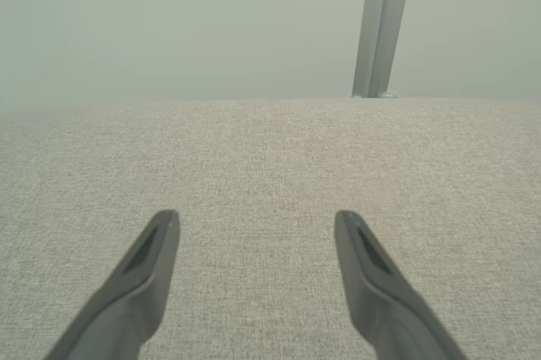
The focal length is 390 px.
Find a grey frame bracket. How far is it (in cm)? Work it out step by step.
Location: (377, 65)
Opposite edges: (363, 9), (403, 13)
Apparent size = √((403 - 363)² + (13 - 9)²) = 40 px
Actual size ≈ 6.9 cm
Distance from the camera = focal length × actual size / apparent size = 390 × 6.9 / 40 = 67.3 cm
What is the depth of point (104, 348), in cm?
6.8
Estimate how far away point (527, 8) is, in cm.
64.8
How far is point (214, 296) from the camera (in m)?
0.205
